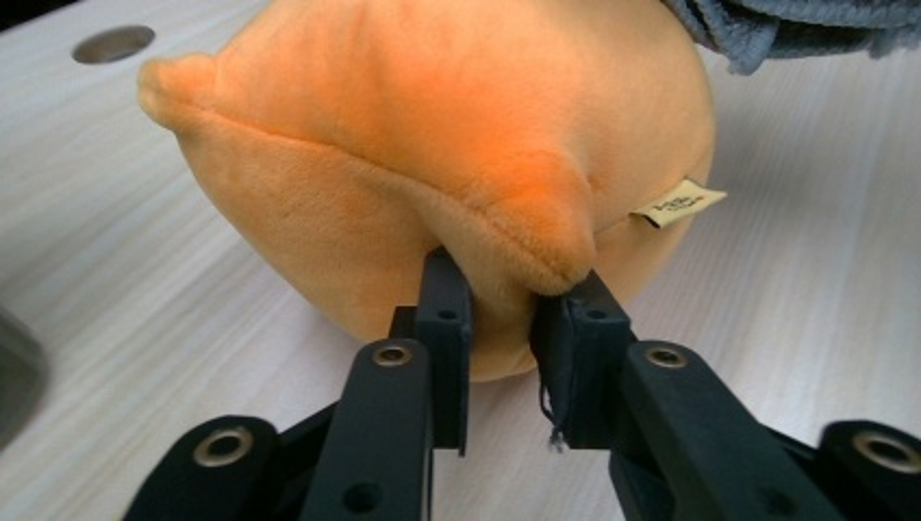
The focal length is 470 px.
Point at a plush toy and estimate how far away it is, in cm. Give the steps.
Position in the image: (435, 142)
Edges: (205, 191), (665, 191)
Size in pixels = 665 − 205 = 460 px
Real size ≈ 9.9 cm
Distance = focal length × real size ÷ size in pixels = 470 × 9.9 ÷ 460 = 10.1 cm
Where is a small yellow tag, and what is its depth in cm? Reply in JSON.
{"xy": [678, 202], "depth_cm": 11.2}
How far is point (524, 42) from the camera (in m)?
0.10
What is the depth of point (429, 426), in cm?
6.1
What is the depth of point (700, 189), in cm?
11.5
